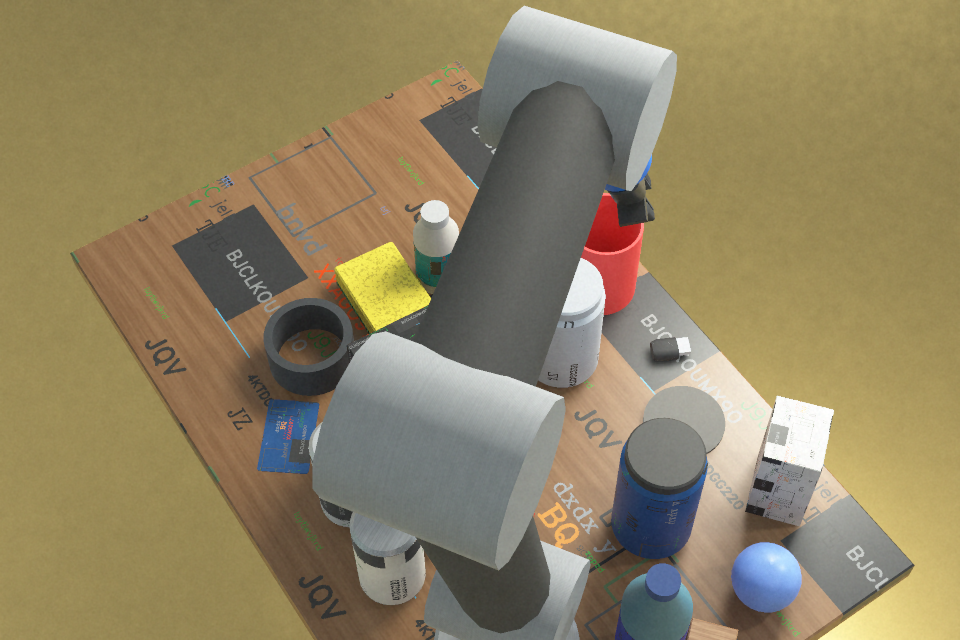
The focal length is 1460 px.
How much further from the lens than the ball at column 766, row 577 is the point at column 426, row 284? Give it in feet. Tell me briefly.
Around 0.8 feet deeper.
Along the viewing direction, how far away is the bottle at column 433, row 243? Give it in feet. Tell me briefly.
5.1 feet or so.
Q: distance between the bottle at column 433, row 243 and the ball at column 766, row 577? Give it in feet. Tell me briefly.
Roughly 1.6 feet.
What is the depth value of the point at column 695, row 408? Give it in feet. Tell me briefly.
The depth is 5.1 feet.
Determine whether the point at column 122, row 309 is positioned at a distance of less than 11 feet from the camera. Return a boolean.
true
